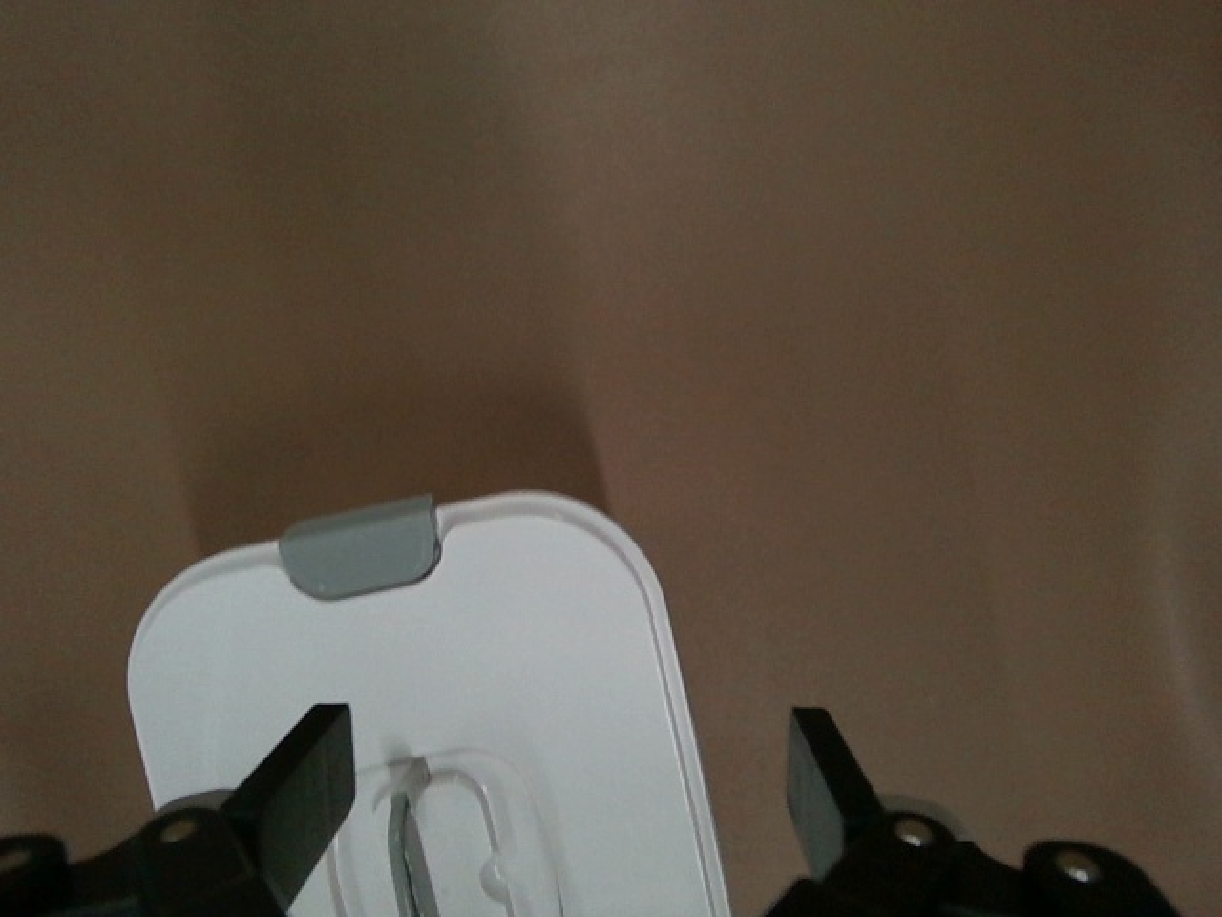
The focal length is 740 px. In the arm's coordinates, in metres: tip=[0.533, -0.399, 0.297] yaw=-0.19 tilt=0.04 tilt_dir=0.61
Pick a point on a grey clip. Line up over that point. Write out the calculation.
Grey clip: at (361, 547)
Where the gripper would land: (582, 596)
Offset right in the image: about -0.089 m
Offset up in the image: about 0.023 m
Image right, in the arm's axes = (cos(yaw), sin(yaw)) = (cos(-0.19), sin(-0.19)) = (0.982, -0.189)
Image up, in the arm's axes = (-sin(yaw), cos(yaw)) = (0.189, 0.982)
Move = offset right * image right + offset up * image up = -0.089 * (0.982, -0.189) + 0.023 * (0.189, 0.982) = (-0.083, 0.039) m
Target = tip + move = (0.533, -0.399) + (-0.083, 0.039) = (0.450, -0.360) m
Length of the move = sqrt((-0.083)^2 + 0.039^2) = 0.092 m
Lined up before the move (within 0.02 m)? 0.092 >= 0.02, so no
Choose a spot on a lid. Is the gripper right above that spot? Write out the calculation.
Lid: at (514, 614)
Where the gripper would land: (582, 596)
Offset right in the image: about -0.028 m
Offset up in the image: about -0.007 m
Image right, in the arm's axes = (cos(yaw), sin(yaw)) = (cos(-0.19), sin(-0.19)) = (0.982, -0.189)
Image up, in the arm's axes = (-sin(yaw), cos(yaw)) = (0.189, 0.982)
Move = offset right * image right + offset up * image up = -0.028 * (0.982, -0.189) + (-0.007) * (0.189, 0.982) = (-0.029, -0.002) m
Target = tip + move = (0.533, -0.399) + (-0.029, -0.002) = (0.504, -0.401) m
Length of the move = sqrt((-0.029)^2 + (-0.002)^2) = 0.029 m
Lined up (within 0.02 m)? 0.029 >= 0.02, so no
